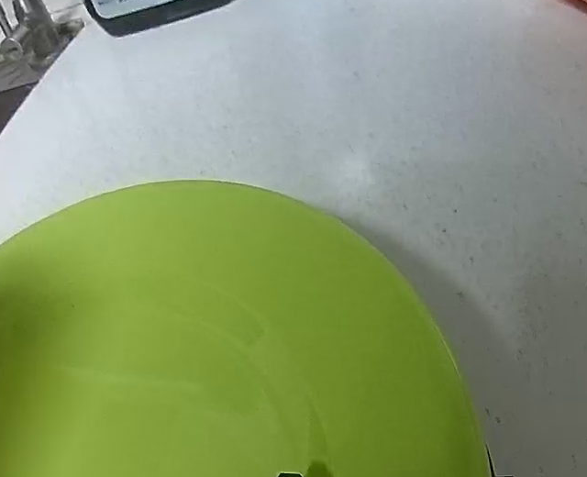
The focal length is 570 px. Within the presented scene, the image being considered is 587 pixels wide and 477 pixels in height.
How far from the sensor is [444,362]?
0.11m

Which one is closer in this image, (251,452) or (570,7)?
(251,452)

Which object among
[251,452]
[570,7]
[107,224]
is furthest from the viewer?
[570,7]

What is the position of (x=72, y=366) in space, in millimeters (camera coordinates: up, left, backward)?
(-37, 71, -167)

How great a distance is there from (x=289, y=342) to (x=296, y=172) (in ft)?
0.32

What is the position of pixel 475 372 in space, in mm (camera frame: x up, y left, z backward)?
(-38, -52, -152)

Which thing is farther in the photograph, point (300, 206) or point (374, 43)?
point (374, 43)

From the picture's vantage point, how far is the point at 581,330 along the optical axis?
152 millimetres

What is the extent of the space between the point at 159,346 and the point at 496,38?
214 millimetres

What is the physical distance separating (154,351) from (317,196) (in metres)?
0.09

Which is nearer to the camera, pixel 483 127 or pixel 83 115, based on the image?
pixel 483 127

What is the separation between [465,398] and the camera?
0.10m

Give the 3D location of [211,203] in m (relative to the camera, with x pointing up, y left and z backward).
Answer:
(0.011, 0.025, -0.171)

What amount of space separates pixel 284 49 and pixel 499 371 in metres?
0.20

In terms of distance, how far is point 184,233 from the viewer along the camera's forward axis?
0.562ft

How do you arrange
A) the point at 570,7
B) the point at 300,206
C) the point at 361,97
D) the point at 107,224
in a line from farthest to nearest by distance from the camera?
1. the point at 570,7
2. the point at 361,97
3. the point at 107,224
4. the point at 300,206

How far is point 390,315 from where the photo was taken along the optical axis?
0.13m

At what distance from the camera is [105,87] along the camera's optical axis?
31.0 centimetres

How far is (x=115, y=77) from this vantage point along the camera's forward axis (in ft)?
1.03

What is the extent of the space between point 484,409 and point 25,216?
223 millimetres

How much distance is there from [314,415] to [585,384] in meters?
0.08

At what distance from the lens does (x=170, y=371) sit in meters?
0.15

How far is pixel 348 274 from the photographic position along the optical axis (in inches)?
5.43
